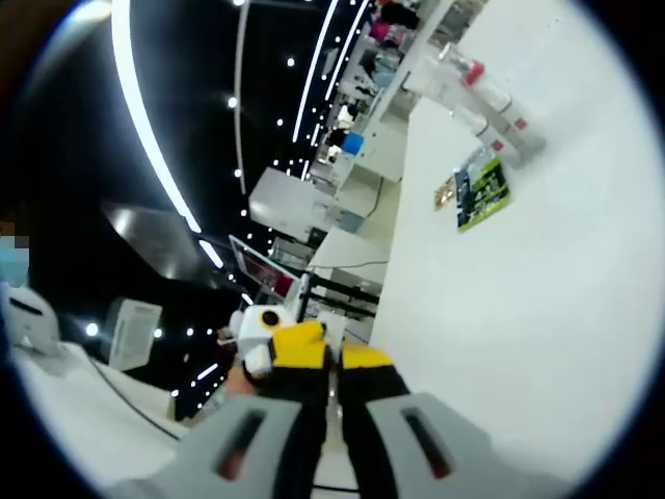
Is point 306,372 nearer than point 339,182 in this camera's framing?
Yes

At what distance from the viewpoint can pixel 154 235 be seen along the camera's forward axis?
485 mm

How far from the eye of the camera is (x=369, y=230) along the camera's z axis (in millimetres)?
3518

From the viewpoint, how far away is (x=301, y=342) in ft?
0.439

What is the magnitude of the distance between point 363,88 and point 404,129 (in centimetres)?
297.6

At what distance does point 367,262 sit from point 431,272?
1723 mm

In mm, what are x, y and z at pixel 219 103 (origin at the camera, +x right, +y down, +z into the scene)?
(-1586, -1994, 2237)

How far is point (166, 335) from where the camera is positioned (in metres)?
2.864

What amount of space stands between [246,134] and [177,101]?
1.909m

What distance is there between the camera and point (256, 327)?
0.741ft

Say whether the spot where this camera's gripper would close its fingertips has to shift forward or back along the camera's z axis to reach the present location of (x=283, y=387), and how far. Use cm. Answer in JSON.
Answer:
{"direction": "back", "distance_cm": 6.4}

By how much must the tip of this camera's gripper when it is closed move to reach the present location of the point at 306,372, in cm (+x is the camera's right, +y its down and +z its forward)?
(-2.2, -0.6, -5.3)

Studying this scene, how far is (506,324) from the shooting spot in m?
0.165

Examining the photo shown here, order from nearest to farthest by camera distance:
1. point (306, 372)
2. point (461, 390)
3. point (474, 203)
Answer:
point (306, 372) < point (461, 390) < point (474, 203)

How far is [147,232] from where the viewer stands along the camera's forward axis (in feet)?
1.543

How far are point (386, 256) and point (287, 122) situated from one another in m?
4.249

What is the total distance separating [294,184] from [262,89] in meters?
2.196

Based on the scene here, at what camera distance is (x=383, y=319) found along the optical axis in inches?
17.62

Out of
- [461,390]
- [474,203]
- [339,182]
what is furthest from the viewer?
[339,182]

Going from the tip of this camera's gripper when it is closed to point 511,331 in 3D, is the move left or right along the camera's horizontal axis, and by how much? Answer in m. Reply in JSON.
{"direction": "right", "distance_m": 0.171}

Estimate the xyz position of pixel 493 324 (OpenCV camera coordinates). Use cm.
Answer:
(17.7, 8.7, 18.3)

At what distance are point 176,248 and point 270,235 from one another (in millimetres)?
5056

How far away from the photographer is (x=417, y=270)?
40.0 cm

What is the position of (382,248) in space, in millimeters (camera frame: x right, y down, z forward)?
(497, 23, 2169)

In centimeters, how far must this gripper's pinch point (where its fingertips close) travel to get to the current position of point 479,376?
17.4

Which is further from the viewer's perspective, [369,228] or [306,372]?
[369,228]
